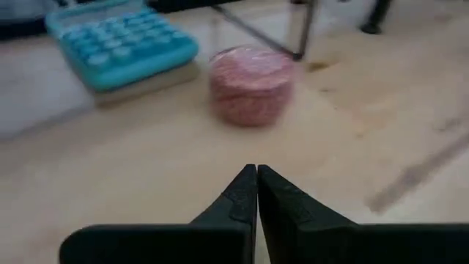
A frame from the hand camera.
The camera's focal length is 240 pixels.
(1) If the teal calculator were dragged vertically to the bottom of the photo, would the bottom-left quarter contain it?
a. yes b. no
Solution: a
(2) Packing a shelf left to right in the order shown in the photo, does the cup go in before or after the teal calculator?
a. before b. after
Solution: b
